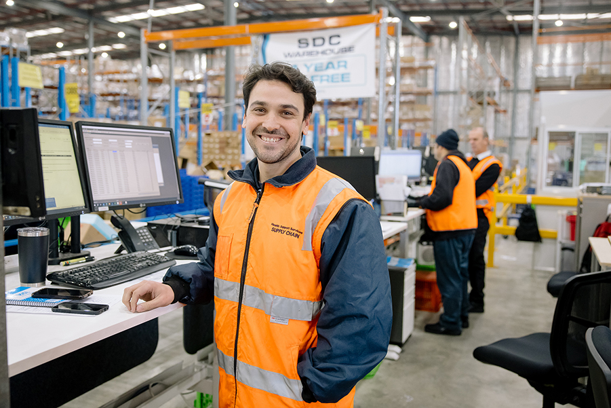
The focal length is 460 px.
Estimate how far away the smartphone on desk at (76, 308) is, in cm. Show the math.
Edges: (53, 306), (107, 310)
Physical size ≈ 16.4 cm
Size in the image = √((107 - 53)² + (310 - 306)²) = 54 px
Depth = focal length · physical size / size in the image = 460 · 16.4 / 54 = 139.7 cm
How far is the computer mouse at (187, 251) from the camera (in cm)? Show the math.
Edges: (173, 249), (198, 250)
Physical size ≈ 11.6 cm
Size in the image = √((198 - 173)² + (250 - 249)²) = 25 px
Depth = focal length · physical size / size in the image = 460 · 11.6 / 25 = 213.4 cm
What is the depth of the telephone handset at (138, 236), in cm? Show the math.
Edges: (111, 217), (159, 247)
Physical size ≈ 27.0 cm
Size in the image = √((159 - 111)² + (247 - 217)²) = 57 px
Depth = focal length · physical size / size in the image = 460 · 27.0 / 57 = 217.9 cm
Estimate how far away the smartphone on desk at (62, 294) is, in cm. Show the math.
Edges: (33, 292), (90, 295)
Physical size ≈ 18.7 cm
Size in the image = √((90 - 33)² + (295 - 292)²) = 57 px
Depth = focal length · physical size / size in the image = 460 · 18.7 / 57 = 150.9 cm
